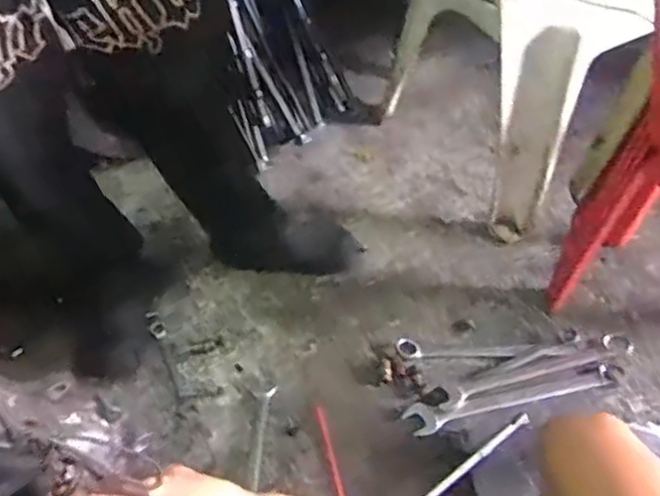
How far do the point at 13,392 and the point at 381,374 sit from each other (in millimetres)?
769

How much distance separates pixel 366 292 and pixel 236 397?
0.326 meters

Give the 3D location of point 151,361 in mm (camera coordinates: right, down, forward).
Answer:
(-315, 200, 1177)

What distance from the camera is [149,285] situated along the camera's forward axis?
4.202 feet

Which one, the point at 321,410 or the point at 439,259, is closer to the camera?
the point at 321,410

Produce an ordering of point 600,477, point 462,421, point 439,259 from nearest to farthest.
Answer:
point 600,477 → point 462,421 → point 439,259

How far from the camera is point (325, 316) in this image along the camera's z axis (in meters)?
1.256

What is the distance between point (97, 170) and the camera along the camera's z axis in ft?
4.953

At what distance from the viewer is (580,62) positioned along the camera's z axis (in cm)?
114.2

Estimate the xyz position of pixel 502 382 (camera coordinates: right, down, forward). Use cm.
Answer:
(29.2, 22.7, 112.8)

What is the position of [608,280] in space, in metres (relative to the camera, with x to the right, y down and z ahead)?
(0.530, 0.061, 1.269)

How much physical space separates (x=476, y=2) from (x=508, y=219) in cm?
45.4

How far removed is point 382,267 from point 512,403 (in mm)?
375

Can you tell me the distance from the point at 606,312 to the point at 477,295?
245 mm

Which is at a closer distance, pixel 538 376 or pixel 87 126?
pixel 538 376

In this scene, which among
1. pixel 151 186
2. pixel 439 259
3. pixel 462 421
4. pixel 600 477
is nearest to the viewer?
pixel 600 477

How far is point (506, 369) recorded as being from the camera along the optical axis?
3.767 feet

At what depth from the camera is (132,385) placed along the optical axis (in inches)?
44.39

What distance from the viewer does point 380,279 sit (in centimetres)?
130.8

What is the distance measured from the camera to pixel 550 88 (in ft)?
3.867

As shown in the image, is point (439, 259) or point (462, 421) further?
point (439, 259)

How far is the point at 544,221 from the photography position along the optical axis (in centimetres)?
145.6

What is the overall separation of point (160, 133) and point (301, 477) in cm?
64.9
